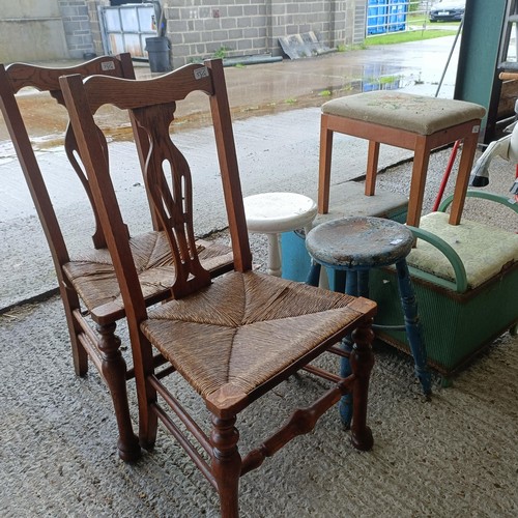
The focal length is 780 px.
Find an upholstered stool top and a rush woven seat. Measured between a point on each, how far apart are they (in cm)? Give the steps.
Upholstered stool top: at (405, 111), depth ≈ 219.2 cm
Rush woven seat: at (239, 327), depth ≈ 174.0 cm
Gap across the image ≈ 72.7 cm
Depth gap = 219.2 - 174.0 = 45.2 cm
Distance = √(gap across the image² + depth gap²) = √(72.7² + 45.2²) = 85.6 cm
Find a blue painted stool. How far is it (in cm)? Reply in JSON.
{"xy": [355, 264], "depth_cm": 185.4}
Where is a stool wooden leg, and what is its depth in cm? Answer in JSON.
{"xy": [347, 348], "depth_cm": 197.6}
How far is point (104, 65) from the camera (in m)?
1.993
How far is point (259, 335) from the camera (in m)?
1.705
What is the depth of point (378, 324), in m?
2.248
